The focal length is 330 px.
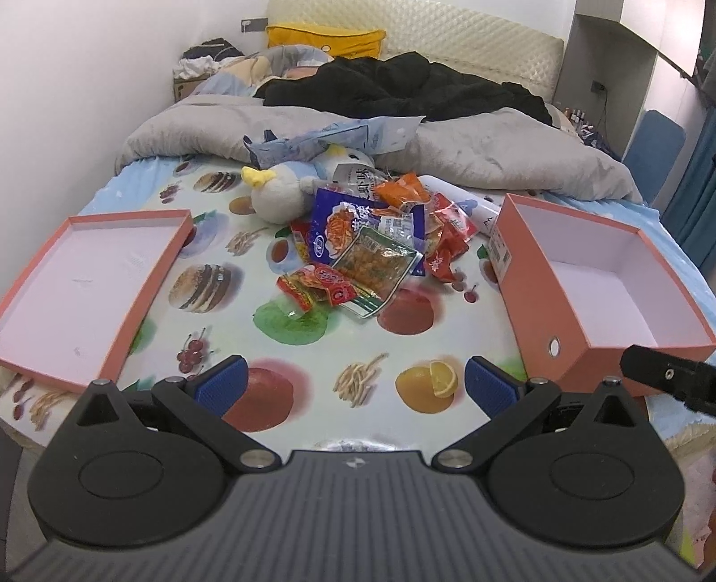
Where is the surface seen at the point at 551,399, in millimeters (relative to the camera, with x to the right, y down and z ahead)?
(55, 34, 79)

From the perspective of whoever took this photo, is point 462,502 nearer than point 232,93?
Yes

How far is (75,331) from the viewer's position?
0.340 metres

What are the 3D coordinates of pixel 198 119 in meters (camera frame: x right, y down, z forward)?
(-0.401, -0.404, 0.699)

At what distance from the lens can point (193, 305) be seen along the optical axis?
41.2 centimetres

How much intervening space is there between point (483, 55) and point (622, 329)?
1.835m

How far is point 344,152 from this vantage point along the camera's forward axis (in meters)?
0.558

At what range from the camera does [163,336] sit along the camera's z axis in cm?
36.5

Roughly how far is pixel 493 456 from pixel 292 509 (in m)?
0.043

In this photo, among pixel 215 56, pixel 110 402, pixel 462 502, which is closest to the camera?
pixel 462 502

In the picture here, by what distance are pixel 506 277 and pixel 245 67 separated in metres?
1.359

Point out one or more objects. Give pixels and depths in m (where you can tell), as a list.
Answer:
- grey duvet (492, 152): 0.736 m
- empty orange box (537, 291): 0.376 m
- blue chair (654, 143)
- grey plush penguin (278, 195): 0.497 m
- clear-and-green bag (378, 264)
- pale blue paper bag (336, 139): 0.541 m

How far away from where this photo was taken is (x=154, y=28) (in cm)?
106.4

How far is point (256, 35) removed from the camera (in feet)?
5.288

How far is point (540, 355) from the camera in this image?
35.1 cm

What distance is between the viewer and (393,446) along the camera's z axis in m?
0.309

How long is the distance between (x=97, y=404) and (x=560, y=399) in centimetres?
13.7

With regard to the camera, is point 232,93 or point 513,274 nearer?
point 513,274
